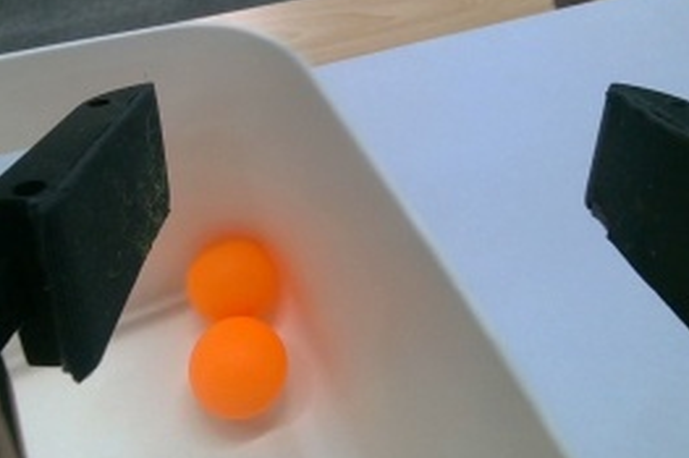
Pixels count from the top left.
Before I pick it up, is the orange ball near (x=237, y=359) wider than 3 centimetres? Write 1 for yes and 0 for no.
1
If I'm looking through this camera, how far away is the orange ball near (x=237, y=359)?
23.3 centimetres
